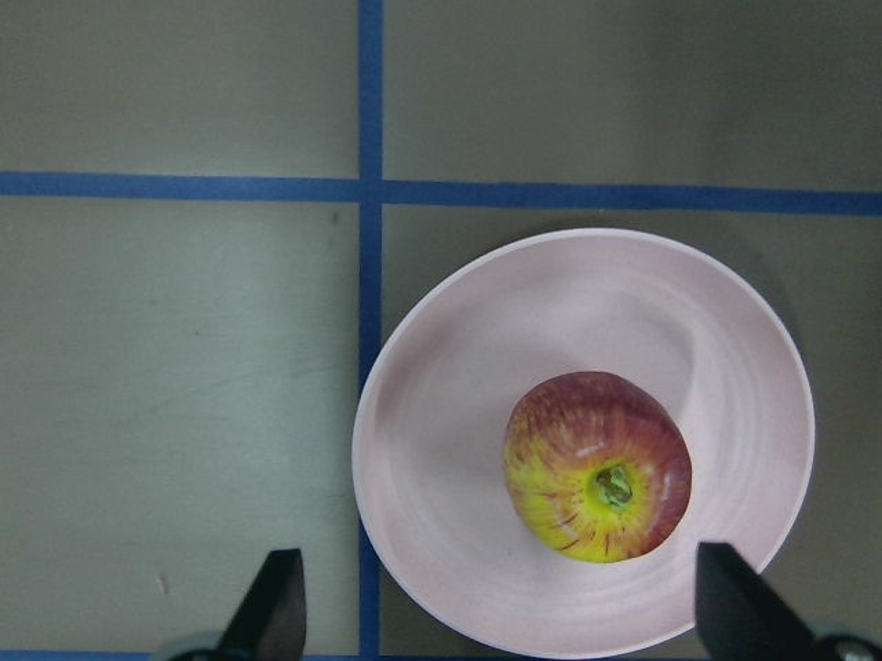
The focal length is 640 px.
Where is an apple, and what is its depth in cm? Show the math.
Pixel: (596, 455)
Edge pixels: (597, 372), (597, 561)
Size in pixels = 561 − 372 = 189 px
True size ≈ 7.1 cm
Depth = focal length × true size / size in pixels = 640 × 7.1 / 189 = 24.0 cm
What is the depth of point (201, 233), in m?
0.28
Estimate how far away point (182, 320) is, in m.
0.28
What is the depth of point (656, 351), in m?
0.29
